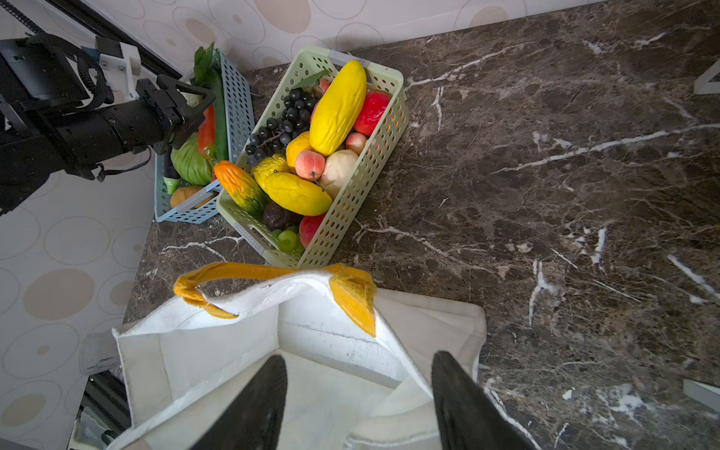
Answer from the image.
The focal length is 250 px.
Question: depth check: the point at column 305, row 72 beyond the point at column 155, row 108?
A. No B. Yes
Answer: B

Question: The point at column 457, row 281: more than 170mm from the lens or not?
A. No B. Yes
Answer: B

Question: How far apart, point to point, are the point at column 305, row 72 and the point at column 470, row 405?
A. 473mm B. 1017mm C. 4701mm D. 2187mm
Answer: A

